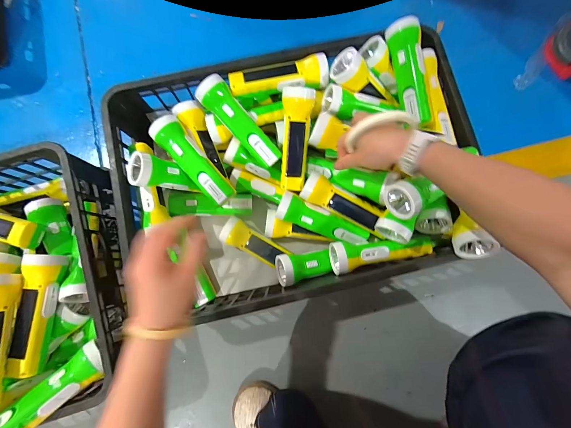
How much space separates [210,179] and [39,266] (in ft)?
0.887

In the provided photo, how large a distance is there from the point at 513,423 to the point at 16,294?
0.603 metres

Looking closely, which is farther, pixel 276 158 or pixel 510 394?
pixel 276 158

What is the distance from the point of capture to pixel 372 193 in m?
0.431

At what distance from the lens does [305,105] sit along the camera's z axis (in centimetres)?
42.4

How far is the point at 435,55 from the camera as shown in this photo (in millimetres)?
453

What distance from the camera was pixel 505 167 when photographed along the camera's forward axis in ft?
0.905

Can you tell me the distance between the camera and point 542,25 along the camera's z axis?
0.606 metres

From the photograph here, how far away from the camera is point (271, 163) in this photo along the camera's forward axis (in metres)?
0.453

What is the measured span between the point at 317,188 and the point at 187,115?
0.853 feet

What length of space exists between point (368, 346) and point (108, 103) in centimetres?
63.2

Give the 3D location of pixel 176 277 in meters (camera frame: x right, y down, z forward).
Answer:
(-0.114, 0.067, 0.275)

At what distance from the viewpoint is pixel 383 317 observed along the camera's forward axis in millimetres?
519

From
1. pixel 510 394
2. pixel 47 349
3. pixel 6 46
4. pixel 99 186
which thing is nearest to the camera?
pixel 510 394

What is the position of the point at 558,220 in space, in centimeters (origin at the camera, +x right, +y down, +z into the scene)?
(24.5, 0.6, 23.7)

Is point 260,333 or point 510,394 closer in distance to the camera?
point 510,394

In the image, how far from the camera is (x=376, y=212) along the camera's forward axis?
43.6cm

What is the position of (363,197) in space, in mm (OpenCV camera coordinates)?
(132, -29, 450)

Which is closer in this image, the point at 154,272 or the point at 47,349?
the point at 154,272

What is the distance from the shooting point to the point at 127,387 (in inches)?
10.10

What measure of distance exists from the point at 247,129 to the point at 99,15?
20.73 inches

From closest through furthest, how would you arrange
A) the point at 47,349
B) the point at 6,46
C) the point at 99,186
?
1. the point at 47,349
2. the point at 99,186
3. the point at 6,46

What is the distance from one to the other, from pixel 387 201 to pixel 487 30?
0.548 meters
